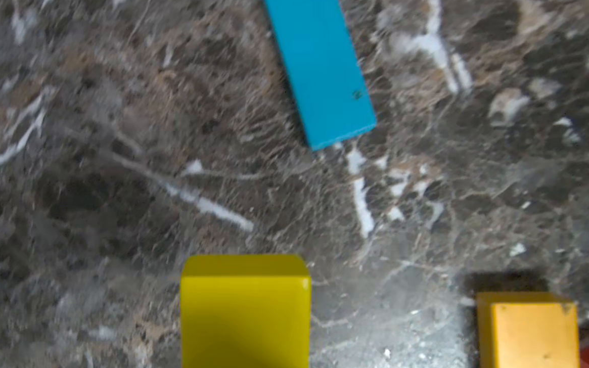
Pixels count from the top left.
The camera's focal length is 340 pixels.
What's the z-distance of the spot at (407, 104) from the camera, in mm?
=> 168 mm
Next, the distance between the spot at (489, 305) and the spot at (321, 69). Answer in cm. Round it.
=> 12 cm
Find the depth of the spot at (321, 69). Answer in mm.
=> 154 mm
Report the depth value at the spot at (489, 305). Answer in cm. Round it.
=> 15 cm
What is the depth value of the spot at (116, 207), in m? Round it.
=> 0.17 m
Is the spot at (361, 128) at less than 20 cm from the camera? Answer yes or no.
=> yes
